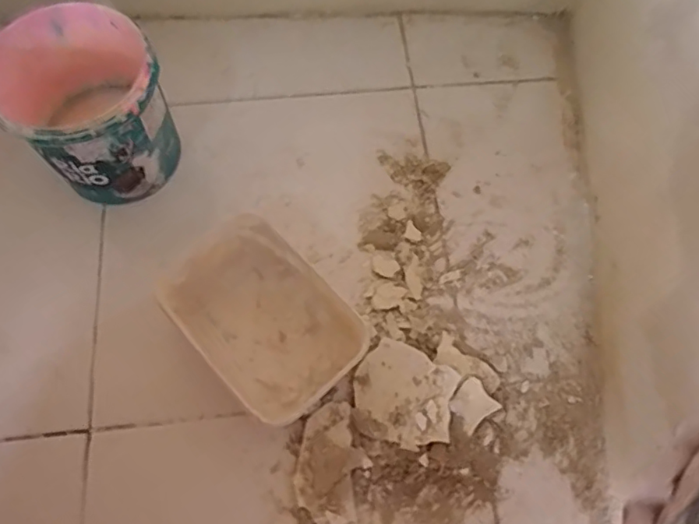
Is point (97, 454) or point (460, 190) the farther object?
point (460, 190)

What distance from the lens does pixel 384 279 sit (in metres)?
0.625

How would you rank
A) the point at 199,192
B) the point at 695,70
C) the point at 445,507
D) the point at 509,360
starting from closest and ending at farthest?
the point at 695,70 → the point at 445,507 → the point at 509,360 → the point at 199,192

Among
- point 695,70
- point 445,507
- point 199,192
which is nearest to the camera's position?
point 695,70

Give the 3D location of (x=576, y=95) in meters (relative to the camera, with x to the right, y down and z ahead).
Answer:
(0.310, -0.229, 0.740)

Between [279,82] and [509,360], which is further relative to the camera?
[279,82]

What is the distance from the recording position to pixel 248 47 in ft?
2.473

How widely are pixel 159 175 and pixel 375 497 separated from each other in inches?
17.14

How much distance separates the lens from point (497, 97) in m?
0.738

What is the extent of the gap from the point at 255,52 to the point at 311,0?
0.348 ft

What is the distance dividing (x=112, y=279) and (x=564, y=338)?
524mm

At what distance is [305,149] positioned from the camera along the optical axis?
0.693 m

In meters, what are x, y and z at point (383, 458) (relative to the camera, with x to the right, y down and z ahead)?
(0.034, 0.197, 0.553)

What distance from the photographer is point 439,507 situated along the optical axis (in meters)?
0.548

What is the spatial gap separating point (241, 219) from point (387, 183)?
19.6cm

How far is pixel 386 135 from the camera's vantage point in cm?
70.1

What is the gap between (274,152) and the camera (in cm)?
69.1

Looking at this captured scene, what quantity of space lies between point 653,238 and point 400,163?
0.980 feet

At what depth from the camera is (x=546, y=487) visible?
56.0 cm

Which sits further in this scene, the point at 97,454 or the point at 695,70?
the point at 97,454

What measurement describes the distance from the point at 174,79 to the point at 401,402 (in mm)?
522

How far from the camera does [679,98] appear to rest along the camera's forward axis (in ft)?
1.623

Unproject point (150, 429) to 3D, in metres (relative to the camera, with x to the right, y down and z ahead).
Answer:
(-0.208, 0.174, 0.571)
